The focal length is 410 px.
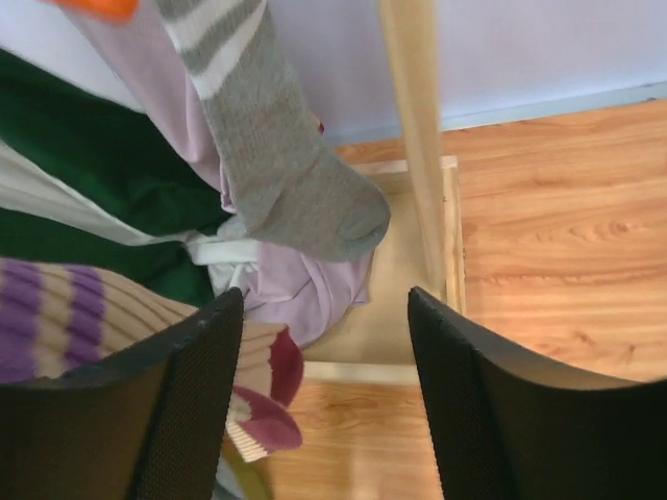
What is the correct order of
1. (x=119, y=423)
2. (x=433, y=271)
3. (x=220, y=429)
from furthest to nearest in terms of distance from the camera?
(x=433, y=271)
(x=220, y=429)
(x=119, y=423)

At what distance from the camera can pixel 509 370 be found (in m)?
0.076

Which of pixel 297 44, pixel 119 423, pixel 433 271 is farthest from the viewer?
pixel 297 44

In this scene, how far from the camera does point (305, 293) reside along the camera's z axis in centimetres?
43.6

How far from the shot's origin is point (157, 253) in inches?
16.26

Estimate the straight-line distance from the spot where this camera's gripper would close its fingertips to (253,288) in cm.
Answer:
30.9

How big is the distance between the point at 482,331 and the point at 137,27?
0.892 ft

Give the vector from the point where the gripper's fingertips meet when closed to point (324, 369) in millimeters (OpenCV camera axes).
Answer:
(-3, 96, 237)

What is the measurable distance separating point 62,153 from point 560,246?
18.45 inches

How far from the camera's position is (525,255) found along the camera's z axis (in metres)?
0.425

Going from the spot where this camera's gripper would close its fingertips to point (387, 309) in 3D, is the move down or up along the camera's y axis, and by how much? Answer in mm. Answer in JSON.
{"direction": "down", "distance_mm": 46}

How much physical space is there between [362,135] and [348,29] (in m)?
0.147

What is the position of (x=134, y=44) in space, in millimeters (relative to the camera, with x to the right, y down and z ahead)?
(-125, -131, 257)

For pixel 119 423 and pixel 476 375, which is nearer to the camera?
pixel 119 423

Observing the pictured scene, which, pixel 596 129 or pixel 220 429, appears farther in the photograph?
pixel 596 129

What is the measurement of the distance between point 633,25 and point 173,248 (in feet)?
1.702

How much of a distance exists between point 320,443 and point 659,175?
0.451m

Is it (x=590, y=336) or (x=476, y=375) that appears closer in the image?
(x=476, y=375)

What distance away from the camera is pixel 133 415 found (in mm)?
67

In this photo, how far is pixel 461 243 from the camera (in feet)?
1.394

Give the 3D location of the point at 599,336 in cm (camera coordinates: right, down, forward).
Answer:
(25.7, 8.4, 37.8)

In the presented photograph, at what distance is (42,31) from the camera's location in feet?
1.381

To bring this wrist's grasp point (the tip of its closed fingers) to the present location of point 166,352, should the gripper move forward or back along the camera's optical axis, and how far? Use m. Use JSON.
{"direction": "back", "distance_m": 0.061}

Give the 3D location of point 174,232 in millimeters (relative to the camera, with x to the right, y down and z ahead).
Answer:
(-156, -16, 408)

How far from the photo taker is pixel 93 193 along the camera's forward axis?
13.24 inches

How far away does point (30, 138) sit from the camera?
0.965 feet

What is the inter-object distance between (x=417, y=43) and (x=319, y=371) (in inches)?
12.45
